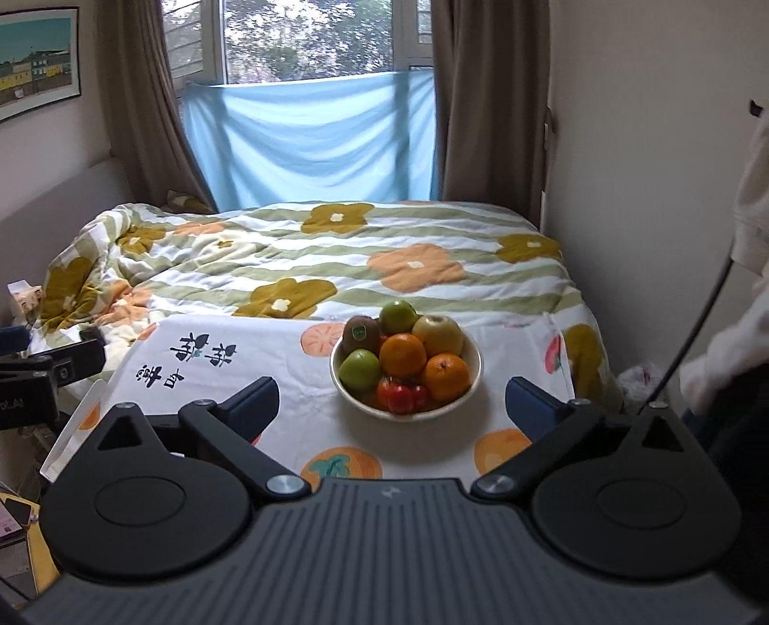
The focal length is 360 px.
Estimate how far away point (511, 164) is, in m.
1.517
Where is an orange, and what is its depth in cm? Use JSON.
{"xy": [402, 355], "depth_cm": 43.5}
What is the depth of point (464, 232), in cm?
125.6
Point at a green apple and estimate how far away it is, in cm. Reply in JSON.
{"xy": [439, 332], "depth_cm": 46.6}
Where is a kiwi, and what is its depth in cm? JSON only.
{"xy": [361, 331], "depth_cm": 47.8}
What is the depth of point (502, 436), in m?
0.393
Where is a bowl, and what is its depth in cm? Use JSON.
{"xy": [468, 348], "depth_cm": 48.8}
